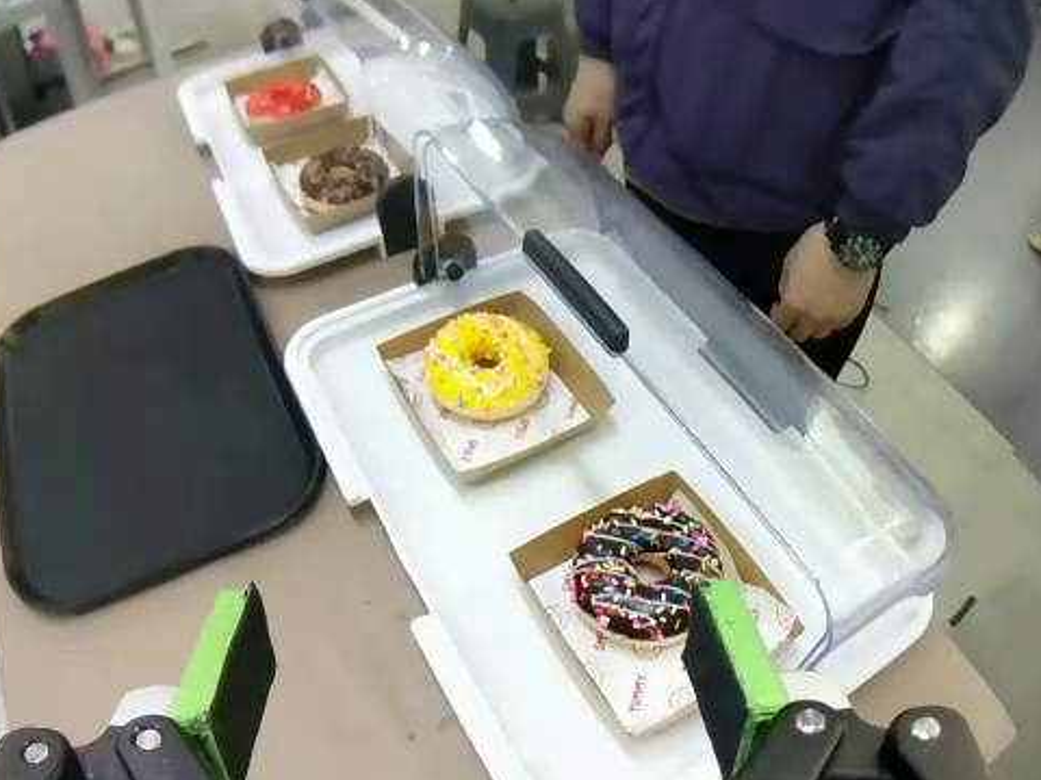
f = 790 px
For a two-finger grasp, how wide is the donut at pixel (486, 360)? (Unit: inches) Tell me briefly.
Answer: Something like 3.5 inches.
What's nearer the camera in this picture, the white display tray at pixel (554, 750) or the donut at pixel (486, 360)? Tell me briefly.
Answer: The white display tray, it seems.
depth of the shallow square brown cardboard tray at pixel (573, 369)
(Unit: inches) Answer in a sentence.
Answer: It's about 23.3 inches away.
